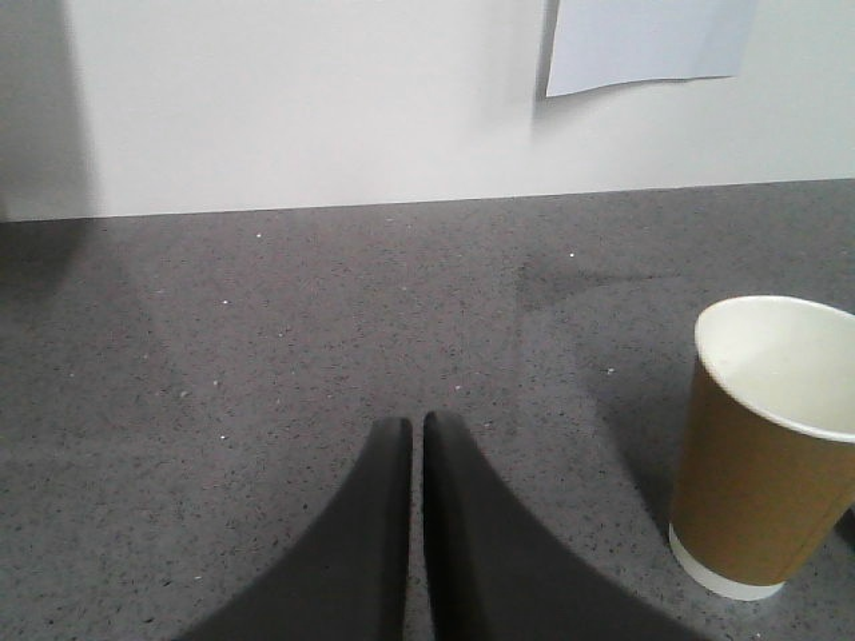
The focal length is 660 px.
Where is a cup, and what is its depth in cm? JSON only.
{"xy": [764, 486], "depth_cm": 28.0}
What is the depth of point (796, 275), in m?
0.545
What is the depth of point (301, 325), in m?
0.503
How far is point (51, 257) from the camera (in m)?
0.595
